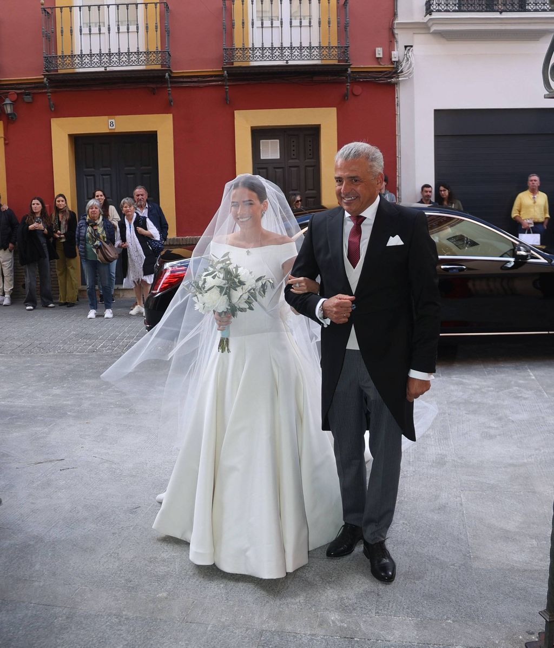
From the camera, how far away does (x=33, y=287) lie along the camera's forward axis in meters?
12.9

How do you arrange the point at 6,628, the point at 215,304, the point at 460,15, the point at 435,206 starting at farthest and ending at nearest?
the point at 460,15
the point at 435,206
the point at 215,304
the point at 6,628

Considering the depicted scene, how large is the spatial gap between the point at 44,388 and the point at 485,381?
4.25 meters

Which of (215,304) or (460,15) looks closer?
(215,304)

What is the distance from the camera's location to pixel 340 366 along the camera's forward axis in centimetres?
369

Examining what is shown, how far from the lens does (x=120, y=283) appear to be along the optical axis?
14.4 meters

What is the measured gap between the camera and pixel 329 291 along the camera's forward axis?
3713 mm

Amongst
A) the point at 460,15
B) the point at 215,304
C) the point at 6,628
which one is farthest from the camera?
the point at 460,15

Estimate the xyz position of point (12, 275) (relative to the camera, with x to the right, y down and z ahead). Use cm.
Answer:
(-457, -84, 1355)

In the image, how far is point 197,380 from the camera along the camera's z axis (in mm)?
4293

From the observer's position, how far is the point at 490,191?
14289 millimetres

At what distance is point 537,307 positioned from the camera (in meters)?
8.20

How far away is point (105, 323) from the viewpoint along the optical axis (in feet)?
36.6

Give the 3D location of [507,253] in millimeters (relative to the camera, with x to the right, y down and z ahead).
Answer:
(2421, -741, 8211)

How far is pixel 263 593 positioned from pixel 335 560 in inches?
18.7

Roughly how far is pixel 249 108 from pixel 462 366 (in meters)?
7.74

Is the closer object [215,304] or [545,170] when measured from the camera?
[215,304]

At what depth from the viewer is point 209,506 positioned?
3.74m

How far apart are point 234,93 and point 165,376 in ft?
33.9

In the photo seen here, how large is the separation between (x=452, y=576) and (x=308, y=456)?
878 mm

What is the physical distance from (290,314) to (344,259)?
0.60 m

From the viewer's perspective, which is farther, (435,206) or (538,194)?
(538,194)

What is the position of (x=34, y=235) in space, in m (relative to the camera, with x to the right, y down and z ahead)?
(-3.96, -1.45, 12.79)
